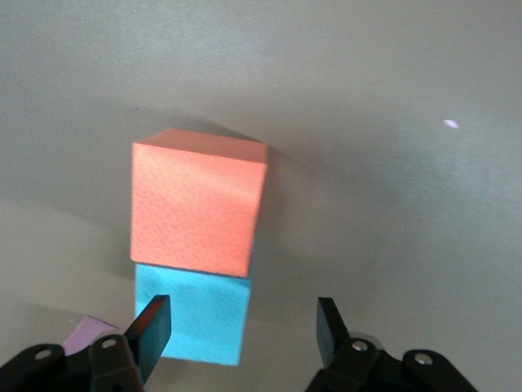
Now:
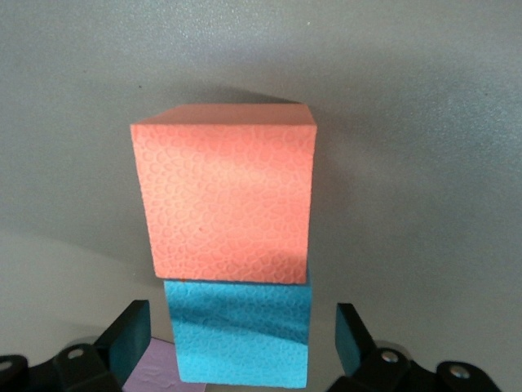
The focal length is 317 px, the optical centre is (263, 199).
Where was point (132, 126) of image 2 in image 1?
[135, 143]
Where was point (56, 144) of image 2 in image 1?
[55, 142]
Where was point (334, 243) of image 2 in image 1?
[276, 255]
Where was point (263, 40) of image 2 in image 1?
[239, 91]
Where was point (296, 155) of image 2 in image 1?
[250, 182]
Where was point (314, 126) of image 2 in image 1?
[266, 165]
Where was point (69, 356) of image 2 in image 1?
on the gripper
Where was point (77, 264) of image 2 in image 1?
[50, 248]
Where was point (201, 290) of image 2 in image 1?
[165, 274]
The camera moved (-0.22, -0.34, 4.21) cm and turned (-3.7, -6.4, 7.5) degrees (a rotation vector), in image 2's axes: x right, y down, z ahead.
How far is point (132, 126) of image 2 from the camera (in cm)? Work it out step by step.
Match in image 1: (135, 143)
Lens distortion: small
With the camera's turn undone = (135, 143) rotated by (3.7, 6.4, -7.5) degrees = (166, 139)
Disparity in x = 166 − 132 = 34 px
Pixels from centre = 166 − 263 = -97 px
Depth = (focal length × move right − pixels from centre × move ahead) / disparity = (317 × (-0.22) − (-97) × 4.21) / 34 = (-69.74 − (-408.37)) / 34 = 338.63 / 34 = 10.0 cm
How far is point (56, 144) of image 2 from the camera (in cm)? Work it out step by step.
Match in image 1: (55, 142)
Lens distortion: small
With the camera's turn undone = (55, 142) rotated by (3.7, 6.4, -7.5) degrees = (94, 149)
Disparity in x = 94 − 56 = 38 px
Pixels from centre = 94 − 263 = -169 px
Depth = (focal length × move right − pixels from centre × move ahead) / disparity = (317 × (-0.22) − (-169) × 4.21) / 38 = (-69.74 − (-711.49)) / 38 = 641.75 / 38 = 16.9 cm
